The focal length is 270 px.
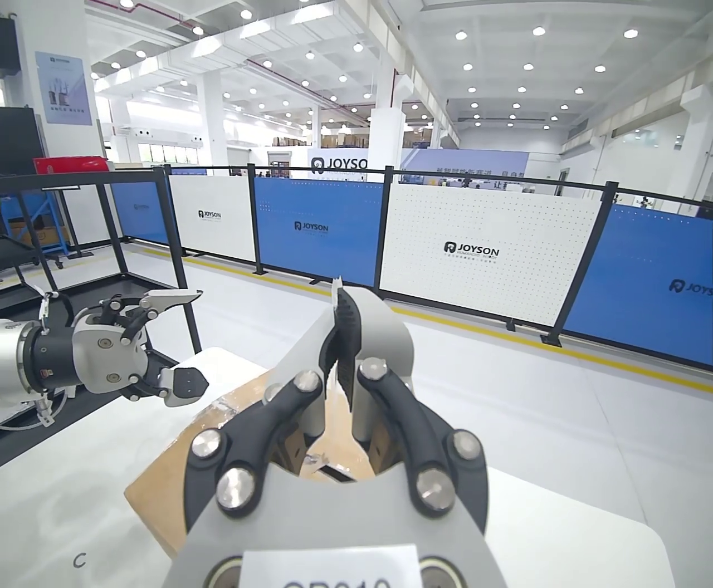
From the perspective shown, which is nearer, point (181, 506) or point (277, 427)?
point (277, 427)

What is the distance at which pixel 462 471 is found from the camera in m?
0.06

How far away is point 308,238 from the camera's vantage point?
2628mm

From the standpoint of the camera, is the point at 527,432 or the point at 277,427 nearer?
the point at 277,427

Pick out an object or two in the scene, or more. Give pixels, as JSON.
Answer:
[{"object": "thin pale tape strip", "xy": [335, 289]}]

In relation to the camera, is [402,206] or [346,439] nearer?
[346,439]

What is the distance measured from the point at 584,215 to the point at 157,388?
2437 millimetres

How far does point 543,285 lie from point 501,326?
0.45 metres

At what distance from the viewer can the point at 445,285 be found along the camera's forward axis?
2.32 metres

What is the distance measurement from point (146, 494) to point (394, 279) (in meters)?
2.35

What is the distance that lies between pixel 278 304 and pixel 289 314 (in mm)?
199

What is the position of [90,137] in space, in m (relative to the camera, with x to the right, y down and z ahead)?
(-2.709, -1.702, 2.605)

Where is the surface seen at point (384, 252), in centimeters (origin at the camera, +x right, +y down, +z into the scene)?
(31.6, -39.1, 244.2)

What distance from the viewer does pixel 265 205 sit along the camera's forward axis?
8.806 feet

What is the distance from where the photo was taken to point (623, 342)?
1.87 m

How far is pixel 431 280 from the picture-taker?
235.6 centimetres

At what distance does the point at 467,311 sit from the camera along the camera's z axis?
7.645 feet

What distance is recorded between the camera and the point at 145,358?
0.29m
